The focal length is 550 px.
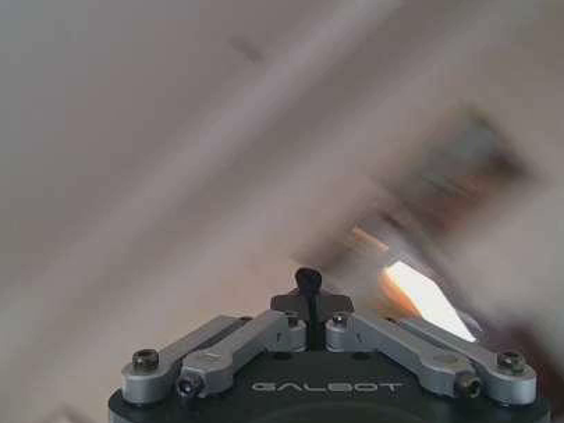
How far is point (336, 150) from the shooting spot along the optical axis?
10.232ft

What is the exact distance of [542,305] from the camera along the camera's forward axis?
2.86 metres

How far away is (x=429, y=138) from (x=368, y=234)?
64.2 centimetres

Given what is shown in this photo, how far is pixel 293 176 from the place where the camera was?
315.6 centimetres

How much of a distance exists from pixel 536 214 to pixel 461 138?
0.56m

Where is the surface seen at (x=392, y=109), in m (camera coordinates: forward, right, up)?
(3.079, 0.627, 0.585)

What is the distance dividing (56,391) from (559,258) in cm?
297.9

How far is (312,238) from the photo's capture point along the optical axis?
317.3 centimetres

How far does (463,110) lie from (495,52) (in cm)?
36.6

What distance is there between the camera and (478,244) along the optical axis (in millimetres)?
2985

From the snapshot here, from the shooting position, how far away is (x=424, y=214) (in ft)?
9.93

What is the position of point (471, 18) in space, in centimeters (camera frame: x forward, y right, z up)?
(290.4, 103.2, 105.2)

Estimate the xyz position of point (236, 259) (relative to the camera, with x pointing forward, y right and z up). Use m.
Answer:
(3.253, -0.271, -0.281)

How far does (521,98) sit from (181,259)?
2139mm

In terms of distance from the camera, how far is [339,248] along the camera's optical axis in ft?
10.34

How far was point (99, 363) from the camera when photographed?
3.32 meters

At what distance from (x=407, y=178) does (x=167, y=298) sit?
157.3 centimetres

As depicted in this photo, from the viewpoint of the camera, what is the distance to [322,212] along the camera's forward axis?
3.16 metres
